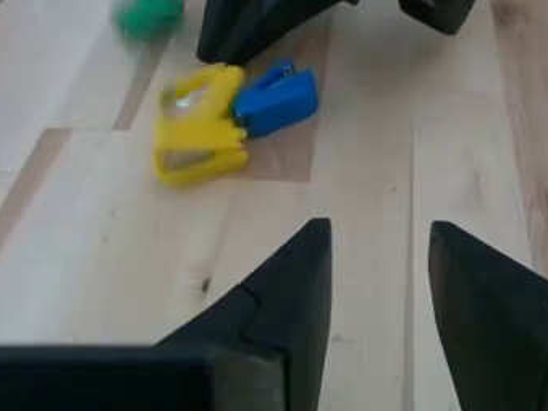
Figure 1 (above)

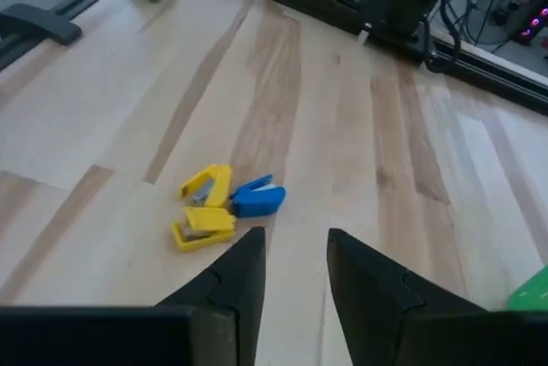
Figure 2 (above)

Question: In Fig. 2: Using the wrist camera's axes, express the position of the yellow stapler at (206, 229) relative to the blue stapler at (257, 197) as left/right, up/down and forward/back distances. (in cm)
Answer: left: 3.1 centimetres / down: 1.8 centimetres / back: 2.7 centimetres

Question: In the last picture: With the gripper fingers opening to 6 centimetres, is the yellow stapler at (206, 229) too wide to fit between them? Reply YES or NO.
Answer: NO

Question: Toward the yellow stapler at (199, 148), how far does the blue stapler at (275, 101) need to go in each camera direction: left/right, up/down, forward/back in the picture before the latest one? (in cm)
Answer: left: 3.1 centimetres / down: 2.1 centimetres / back: 1.0 centimetres

